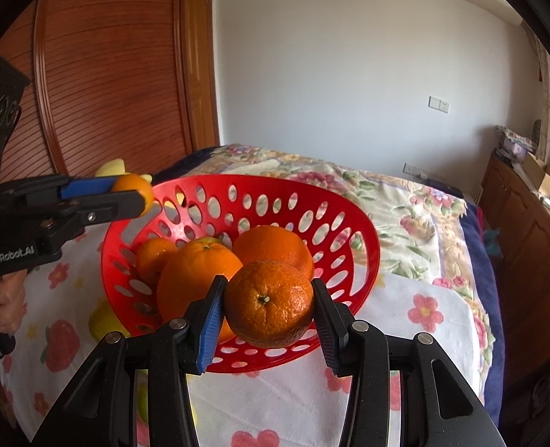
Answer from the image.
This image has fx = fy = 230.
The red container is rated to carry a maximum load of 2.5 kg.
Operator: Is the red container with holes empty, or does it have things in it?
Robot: It has things in it
Operator: If I drew a straight line from the wooden wardrobe located at (x=109, y=89) to the red perforated basket located at (x=274, y=189), how long would it be? Report lengths in mm.
Robot: Straight-line distance, the wooden wardrobe located at (x=109, y=89) to the red perforated basket located at (x=274, y=189): 854 mm.
Operator: Does the spot at (x=221, y=222) fall at a range of less than 500 mm from the camera? Return a boolean.
Robot: True
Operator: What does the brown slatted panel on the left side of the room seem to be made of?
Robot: Wood
Operator: Less than 200 mm between the lens and the red perforated basket located at (x=274, y=189)? Return a boolean.
Robot: False
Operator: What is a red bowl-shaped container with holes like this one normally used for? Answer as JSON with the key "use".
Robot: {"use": "holding or draining food"}
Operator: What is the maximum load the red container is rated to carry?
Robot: 2.5 kg
